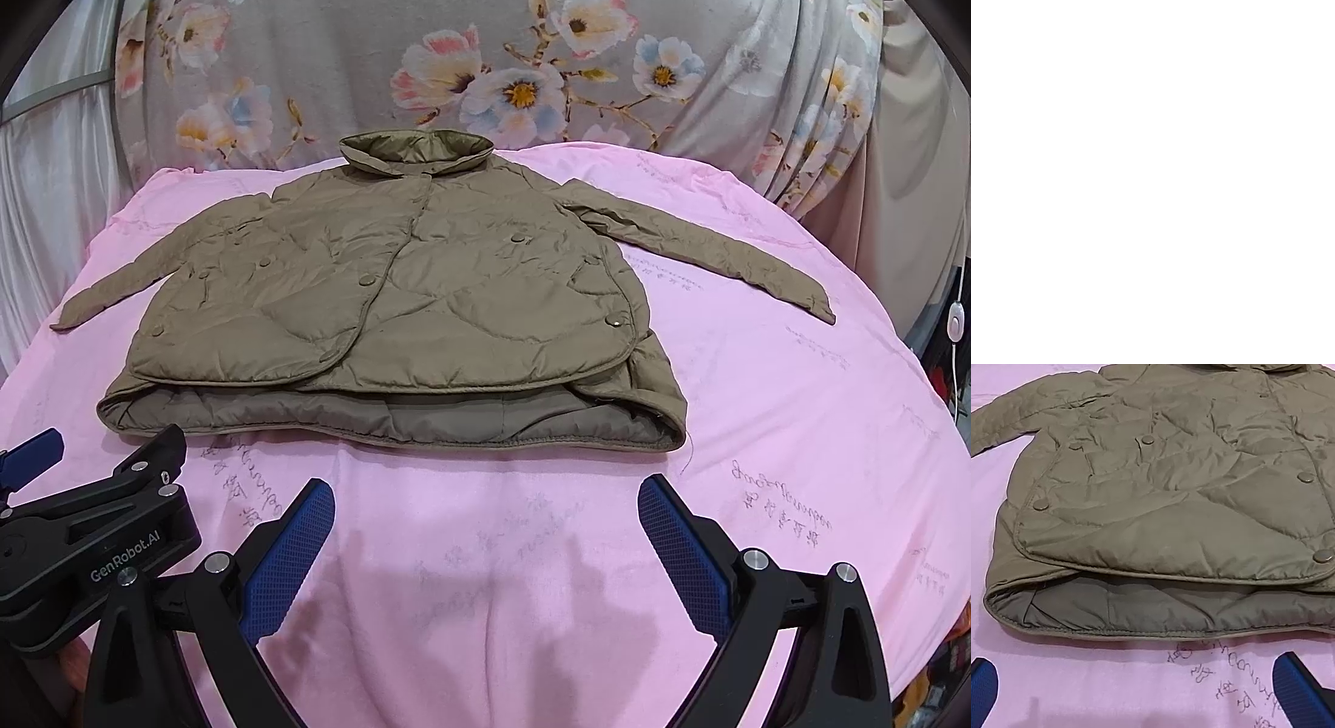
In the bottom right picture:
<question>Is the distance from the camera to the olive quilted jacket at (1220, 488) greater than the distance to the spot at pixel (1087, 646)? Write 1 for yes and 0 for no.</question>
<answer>1</answer>
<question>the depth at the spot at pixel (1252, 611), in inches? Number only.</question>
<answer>6.8</answer>
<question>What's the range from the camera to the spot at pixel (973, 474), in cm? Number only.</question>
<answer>35.8</answer>
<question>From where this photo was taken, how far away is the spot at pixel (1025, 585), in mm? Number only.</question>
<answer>198</answer>
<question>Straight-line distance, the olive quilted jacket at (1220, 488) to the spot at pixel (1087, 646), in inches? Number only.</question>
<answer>5.8</answer>
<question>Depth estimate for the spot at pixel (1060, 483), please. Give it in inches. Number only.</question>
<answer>10.9</answer>
